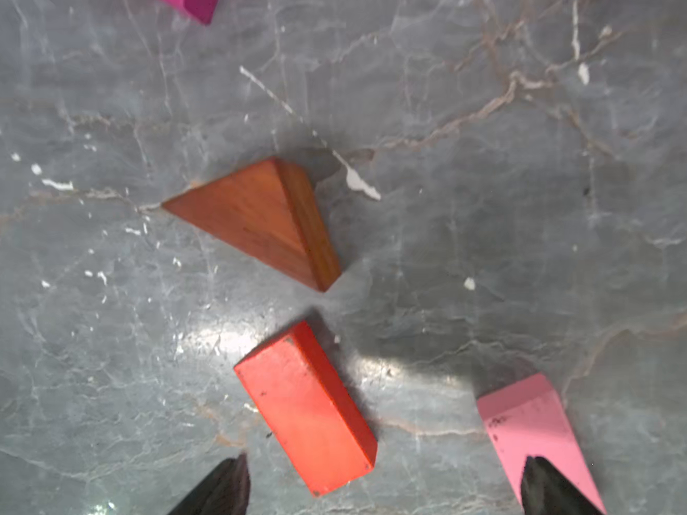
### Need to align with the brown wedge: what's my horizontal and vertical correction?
Just 0.038 m left and 0.054 m up.

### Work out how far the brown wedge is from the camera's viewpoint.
Somewhere near 0.108 m.

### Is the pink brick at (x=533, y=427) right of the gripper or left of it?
Hmm, right.

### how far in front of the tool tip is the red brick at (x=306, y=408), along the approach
0.037 m more.

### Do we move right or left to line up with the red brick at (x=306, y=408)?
My answer: left.

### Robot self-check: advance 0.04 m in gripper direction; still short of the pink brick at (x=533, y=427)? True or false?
False

